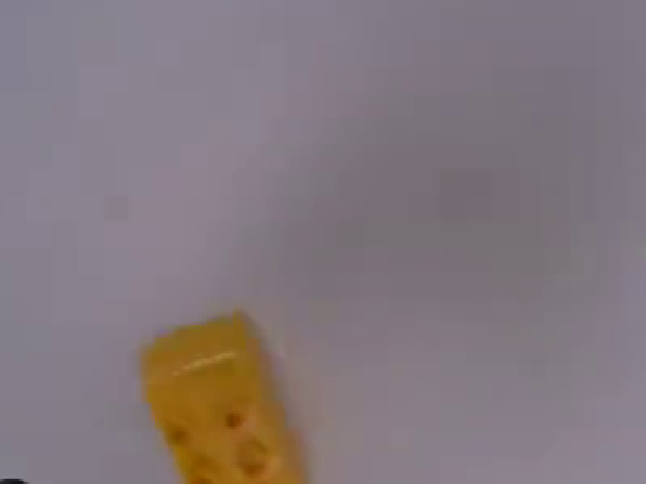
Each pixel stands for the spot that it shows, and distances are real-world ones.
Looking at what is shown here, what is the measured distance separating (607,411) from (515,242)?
0.059 meters

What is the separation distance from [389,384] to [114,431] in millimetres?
86

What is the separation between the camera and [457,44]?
0.537 ft

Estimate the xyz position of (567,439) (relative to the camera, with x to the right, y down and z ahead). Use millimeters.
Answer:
(73, 59, 184)

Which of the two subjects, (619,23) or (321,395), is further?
(321,395)

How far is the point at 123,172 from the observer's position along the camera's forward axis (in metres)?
0.177

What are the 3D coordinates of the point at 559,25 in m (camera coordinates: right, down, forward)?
(0.059, -0.054, 0.161)

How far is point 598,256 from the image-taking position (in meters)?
0.172

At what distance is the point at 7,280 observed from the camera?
0.186 m

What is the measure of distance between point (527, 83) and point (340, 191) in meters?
0.056

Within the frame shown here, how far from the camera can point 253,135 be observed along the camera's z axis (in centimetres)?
17.2

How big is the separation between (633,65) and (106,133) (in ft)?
0.457

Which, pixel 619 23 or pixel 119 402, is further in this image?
pixel 119 402

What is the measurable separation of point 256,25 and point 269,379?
0.097 m

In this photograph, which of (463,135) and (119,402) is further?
(119,402)

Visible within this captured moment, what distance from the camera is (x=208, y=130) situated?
0.173 metres

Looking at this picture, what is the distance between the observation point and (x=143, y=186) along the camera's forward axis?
177 mm

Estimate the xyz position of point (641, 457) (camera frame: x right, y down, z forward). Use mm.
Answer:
(96, 65, 184)

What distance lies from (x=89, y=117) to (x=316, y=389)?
9.9 cm

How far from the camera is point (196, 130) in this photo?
173 mm

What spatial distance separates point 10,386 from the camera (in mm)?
194
